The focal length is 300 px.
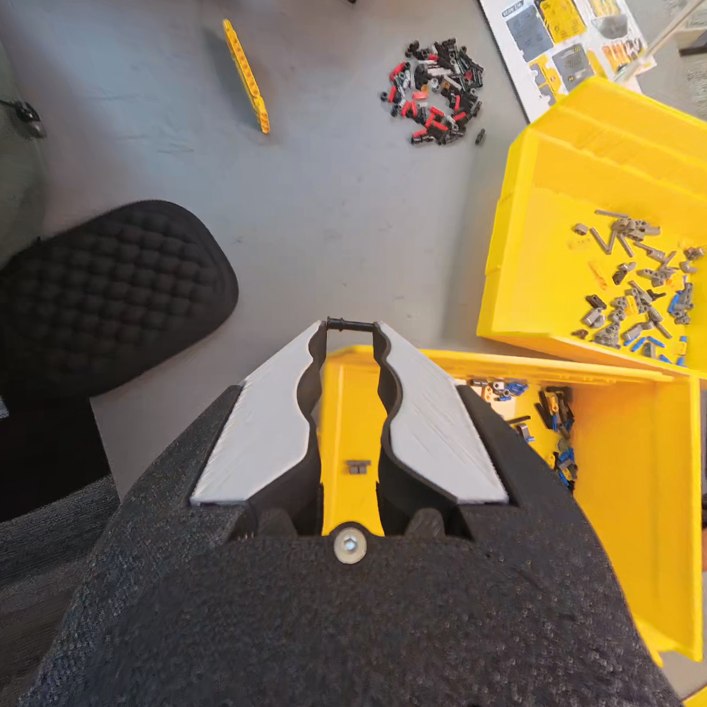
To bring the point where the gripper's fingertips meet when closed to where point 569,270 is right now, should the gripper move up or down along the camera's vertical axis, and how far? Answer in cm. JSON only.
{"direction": "up", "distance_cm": 7.9}

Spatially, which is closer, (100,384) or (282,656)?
(282,656)

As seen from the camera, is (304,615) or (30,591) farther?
(30,591)

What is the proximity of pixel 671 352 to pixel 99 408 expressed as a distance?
60.6 cm

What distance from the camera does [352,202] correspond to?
303 millimetres

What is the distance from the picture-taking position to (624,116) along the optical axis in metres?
0.254

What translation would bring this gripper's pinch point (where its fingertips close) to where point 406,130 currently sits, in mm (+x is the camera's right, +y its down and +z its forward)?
(57, -224, 164)

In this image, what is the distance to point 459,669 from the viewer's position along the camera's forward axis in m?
0.039

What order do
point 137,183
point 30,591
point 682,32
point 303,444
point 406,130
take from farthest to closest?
1. point 682,32
2. point 30,591
3. point 406,130
4. point 137,183
5. point 303,444

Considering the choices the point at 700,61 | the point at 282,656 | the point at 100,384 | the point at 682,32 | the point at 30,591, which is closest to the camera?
the point at 282,656

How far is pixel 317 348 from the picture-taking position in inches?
4.60

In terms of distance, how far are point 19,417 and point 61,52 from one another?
325mm

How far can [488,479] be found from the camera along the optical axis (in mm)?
67

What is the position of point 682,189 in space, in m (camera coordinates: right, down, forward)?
(0.340, -0.169, 0.306)

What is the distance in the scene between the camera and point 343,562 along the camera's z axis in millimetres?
50

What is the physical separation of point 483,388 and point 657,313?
235mm

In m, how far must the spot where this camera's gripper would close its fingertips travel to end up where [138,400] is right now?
0.224

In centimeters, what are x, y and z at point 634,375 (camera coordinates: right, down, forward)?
(21.4, 1.7, 22.6)

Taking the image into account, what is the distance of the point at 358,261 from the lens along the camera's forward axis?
0.301 m

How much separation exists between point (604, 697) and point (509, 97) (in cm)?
47.6

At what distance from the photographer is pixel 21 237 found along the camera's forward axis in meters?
0.241

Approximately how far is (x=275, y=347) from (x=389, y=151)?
23.7cm

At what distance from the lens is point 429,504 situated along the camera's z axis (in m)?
0.066

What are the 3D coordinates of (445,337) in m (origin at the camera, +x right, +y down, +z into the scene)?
(0.097, -0.017, 0.312)

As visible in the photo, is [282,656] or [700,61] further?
[700,61]

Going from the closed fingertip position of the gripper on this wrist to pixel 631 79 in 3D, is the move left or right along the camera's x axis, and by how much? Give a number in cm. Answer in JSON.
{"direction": "right", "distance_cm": 34.1}

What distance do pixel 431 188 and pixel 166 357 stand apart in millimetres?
311
